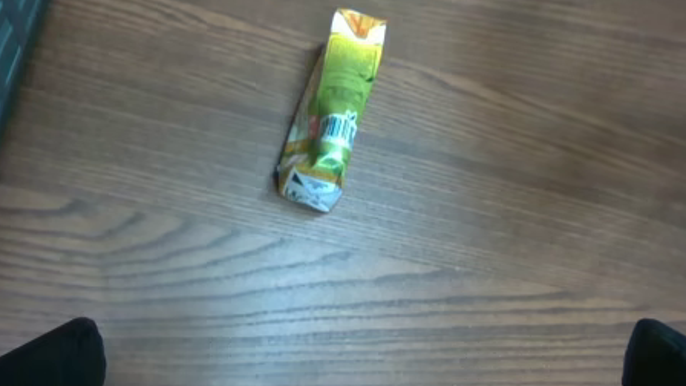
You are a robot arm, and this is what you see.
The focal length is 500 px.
Operator: How far would my fingertips travel in a straight line to get to the green packet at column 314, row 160? No need to be exact.
Robot: 9 inches.
